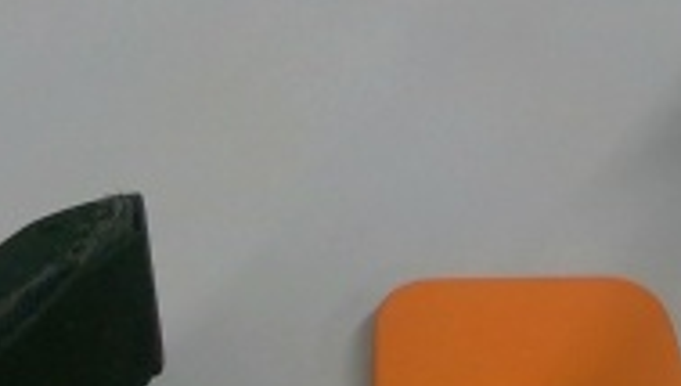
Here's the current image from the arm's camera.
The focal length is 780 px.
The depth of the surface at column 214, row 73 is 27.1 centimetres.
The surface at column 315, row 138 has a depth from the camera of 24.9 centimetres.
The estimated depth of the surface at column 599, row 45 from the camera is 27.4 centimetres.
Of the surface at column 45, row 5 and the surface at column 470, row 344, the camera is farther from the surface at column 45, row 5.
